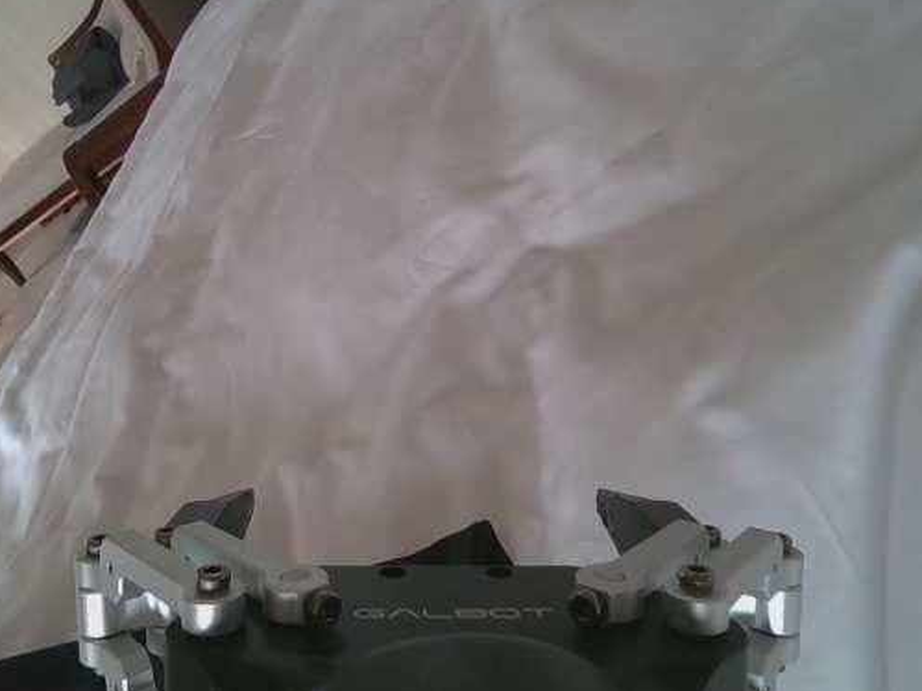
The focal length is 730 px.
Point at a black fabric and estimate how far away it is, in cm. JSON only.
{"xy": [87, 78], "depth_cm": 312.0}
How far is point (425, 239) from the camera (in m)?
0.445
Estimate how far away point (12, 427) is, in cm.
65.8
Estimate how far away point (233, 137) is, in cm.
77.8
